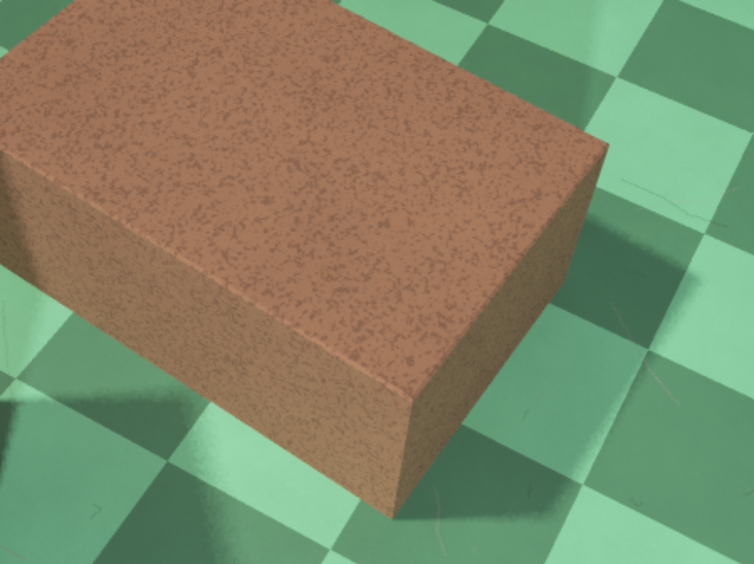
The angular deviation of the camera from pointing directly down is 35 degrees.
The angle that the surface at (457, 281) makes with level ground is 0 degrees.
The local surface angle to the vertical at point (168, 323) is 0 degrees.
